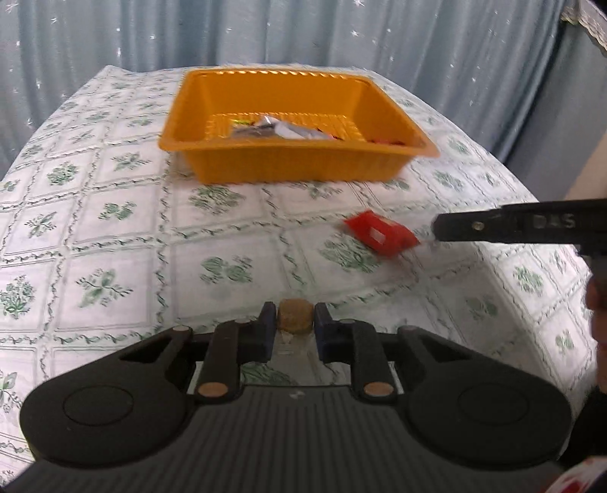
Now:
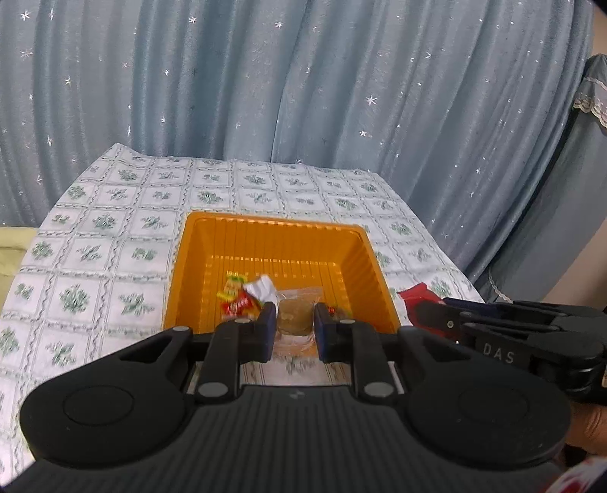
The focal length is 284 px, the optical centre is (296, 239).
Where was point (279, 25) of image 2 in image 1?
out of view
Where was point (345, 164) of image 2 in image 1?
[340, 63]
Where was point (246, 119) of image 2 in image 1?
[237, 24]
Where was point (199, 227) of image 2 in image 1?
[199, 83]
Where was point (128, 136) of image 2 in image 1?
[118, 58]
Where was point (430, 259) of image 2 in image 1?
[441, 125]
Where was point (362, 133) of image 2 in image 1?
[354, 33]
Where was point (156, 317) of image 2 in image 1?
[153, 167]
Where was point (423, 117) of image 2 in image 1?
[412, 21]
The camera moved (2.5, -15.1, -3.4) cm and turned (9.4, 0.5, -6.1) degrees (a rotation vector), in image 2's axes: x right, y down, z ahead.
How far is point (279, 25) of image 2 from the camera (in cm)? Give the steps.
Match in image 1: out of view, so can't triangulate
Depth by eye: about 49.5 cm
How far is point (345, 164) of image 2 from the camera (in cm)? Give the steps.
Match in image 1: (340, 63)
Lens distortion: too large to triangulate
Depth by eye: about 81.7 cm
